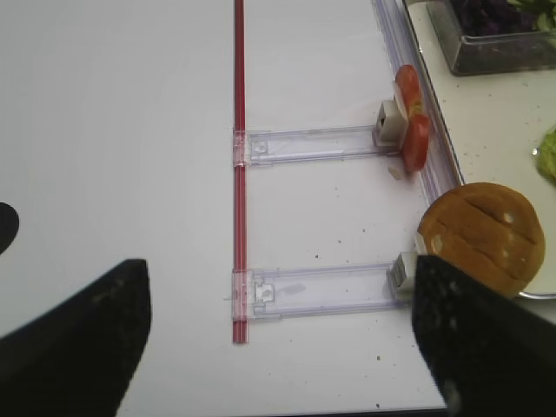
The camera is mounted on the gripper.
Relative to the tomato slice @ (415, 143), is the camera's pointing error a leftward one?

yes

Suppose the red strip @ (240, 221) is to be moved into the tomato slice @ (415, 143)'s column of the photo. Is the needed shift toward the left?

no

